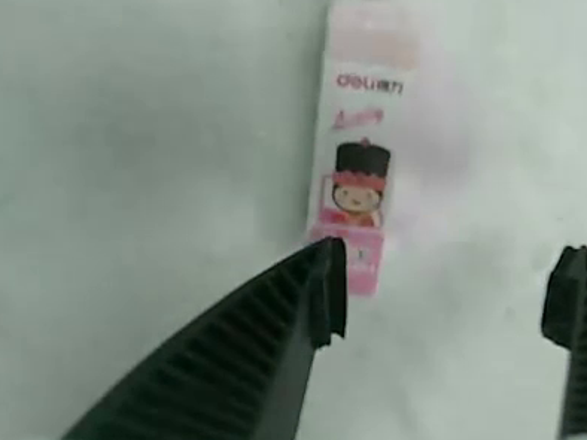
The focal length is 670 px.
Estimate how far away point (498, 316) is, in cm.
17.7
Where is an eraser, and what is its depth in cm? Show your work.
Pixel: (362, 133)
Opposite edges: (314, 139), (400, 150)
Apparent size = √((400 − 314)² + (150 − 139)²) = 87 px
True size ≈ 1.9 cm
Depth = focal length × true size / apparent size = 670 × 1.9 / 87 = 14.6 cm
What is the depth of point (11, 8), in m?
0.145
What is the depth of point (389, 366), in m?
0.185
